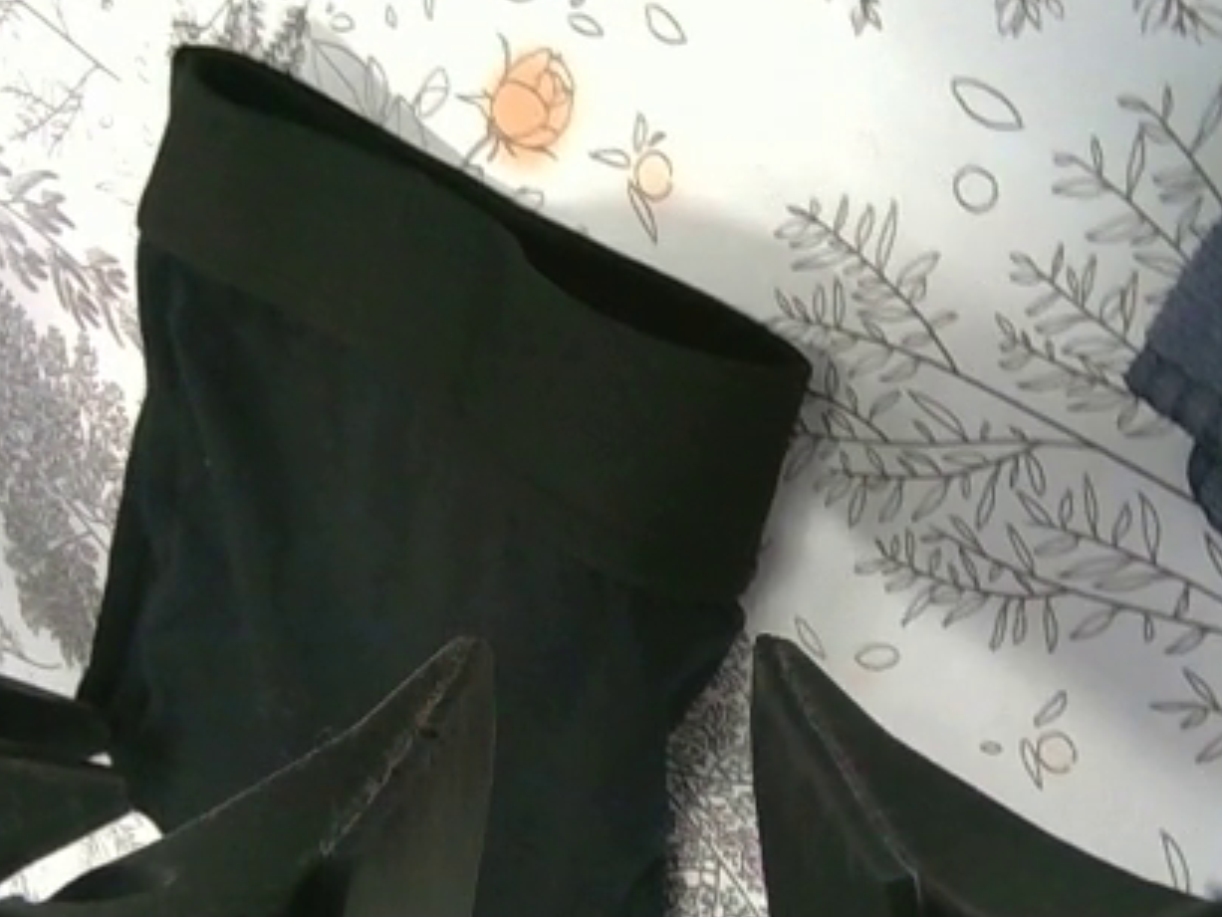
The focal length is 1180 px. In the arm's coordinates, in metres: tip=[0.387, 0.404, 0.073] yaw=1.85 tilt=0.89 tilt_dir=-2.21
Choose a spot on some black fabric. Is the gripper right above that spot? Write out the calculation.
Black fabric: at (434, 422)
Where the gripper would land: (821, 576)
Offset right in the image ≈ -0.068 m
Offset up in the image ≈ 0.021 m
Image right, in the arm's axes = (cos(yaw), sin(yaw)) = (cos(1.85), sin(1.85)) = (-0.276, 0.961)
Image up, in the arm's axes = (-sin(yaw), cos(yaw)) = (-0.961, -0.276)
Move = offset right * image right + offset up * image up = -0.068 * (-0.276, 0.961) + 0.021 * (-0.961, -0.276) = (-0.001, -0.071) m
New position = tip + move = (0.387, 0.404) + (-0.001, -0.071) = (0.386, 0.333) m
Length of the move = sqrt((-0.001)^2 + (-0.071)^2) = 0.071 m
Lined up (within 0.02 m)? 0.071 >= 0.02, so no
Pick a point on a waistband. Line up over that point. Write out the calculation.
Waistband: at (613, 386)
Where the gripper would land: (821, 576)
Offset right in the image ≈ -0.021 m
Offset up in the image ≈ 0.031 m
Image right, in the arm's axes = (cos(yaw), sin(yaw)) = (cos(1.85), sin(1.85)) = (-0.276, 0.961)
Image up, in the arm's axes = (-sin(yaw), cos(yaw)) = (-0.961, -0.276)
Move = offset right * image right + offset up * image up = -0.021 * (-0.276, 0.961) + 0.031 * (-0.961, -0.276) = (-0.024, -0.029) m
New position = tip + move = (0.387, 0.404) + (-0.024, -0.029) = (0.363, 0.375) m
Length of the move = sqrt((-0.024)^2 + (-0.029)^2) = 0.038 m
Lined up already (within 0.02 m)? 0.038 >= 0.02, so no
